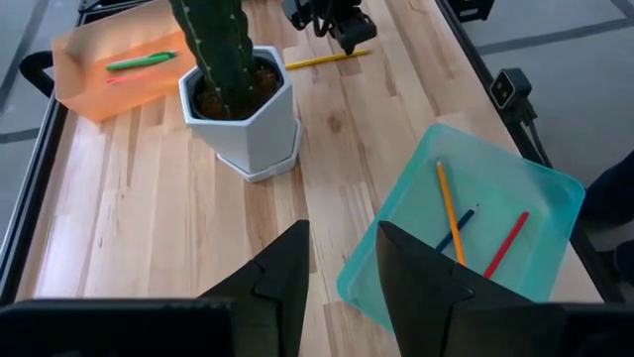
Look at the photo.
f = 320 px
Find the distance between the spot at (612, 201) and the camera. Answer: roughly 1.155 m
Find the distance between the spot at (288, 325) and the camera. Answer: roughly 0.067 m
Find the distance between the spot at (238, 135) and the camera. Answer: roughly 0.366 m
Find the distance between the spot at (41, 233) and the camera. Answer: roughly 0.469 m
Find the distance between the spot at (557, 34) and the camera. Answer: roughly 1.750 m
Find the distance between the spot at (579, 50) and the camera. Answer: roughly 1.683 m
